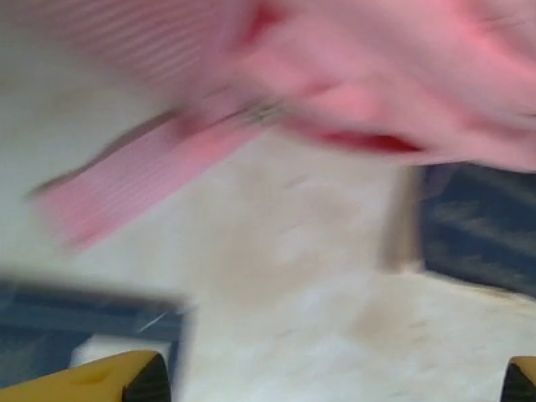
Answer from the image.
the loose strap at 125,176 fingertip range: 14.7 cm
